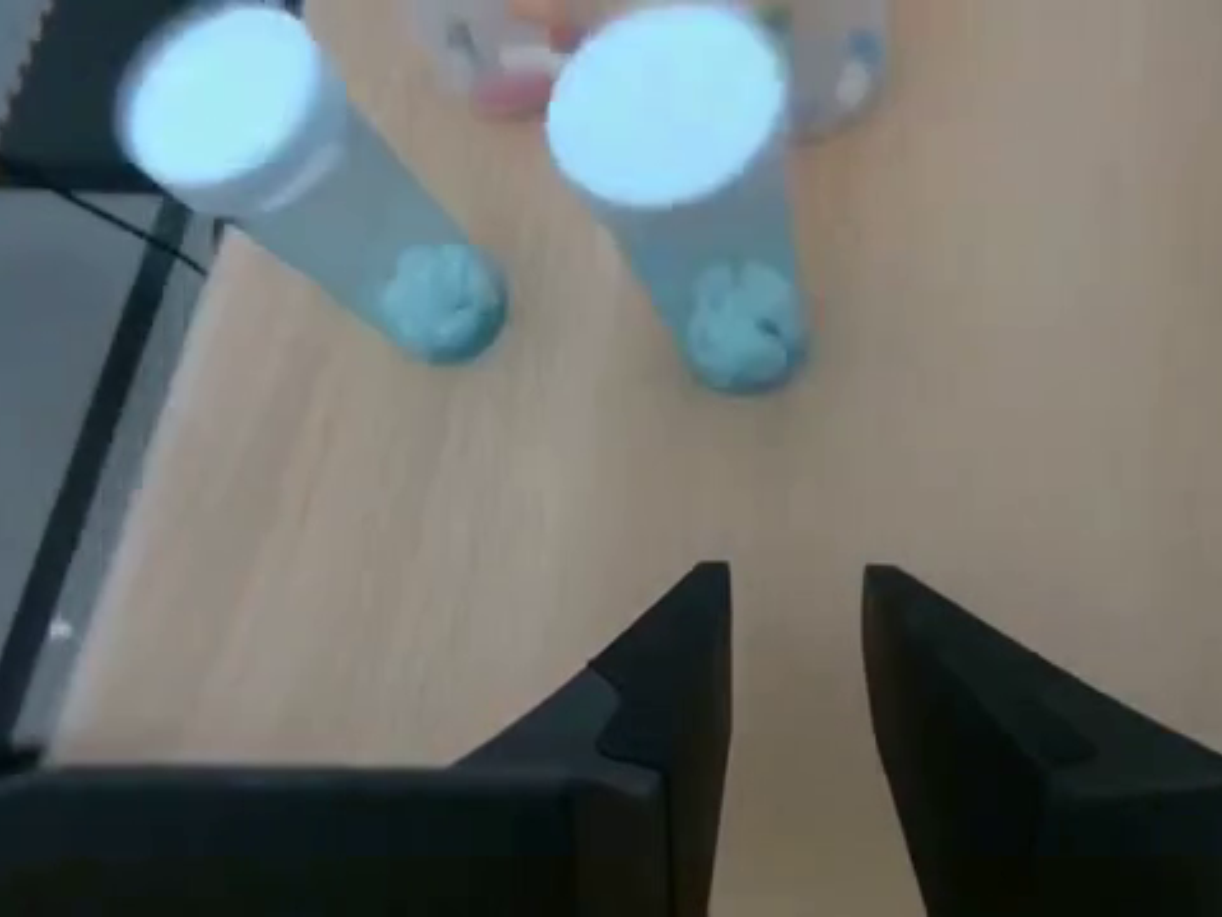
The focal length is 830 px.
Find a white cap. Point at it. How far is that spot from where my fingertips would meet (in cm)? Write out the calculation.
Where the fingertips would meet: at (795, 611), depth: about 11.0 cm
White cap: at (235, 105), depth: about 9.3 cm
Ahead = object depth - fingertip depth = 9.3 - 11.0 = -1.7 cm
Right of the fingertips: about -6.5 cm
Down from the fingertips: about -6.0 cm
Distance = sqrt(ahead^2 + right^2 + down^2) = sqrt((-1.7)^2 + (-6.5)^2 + (-6.0)^2) = 9.0 cm
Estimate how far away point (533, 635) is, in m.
0.129
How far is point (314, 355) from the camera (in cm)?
15.2
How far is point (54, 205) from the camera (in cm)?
151.6
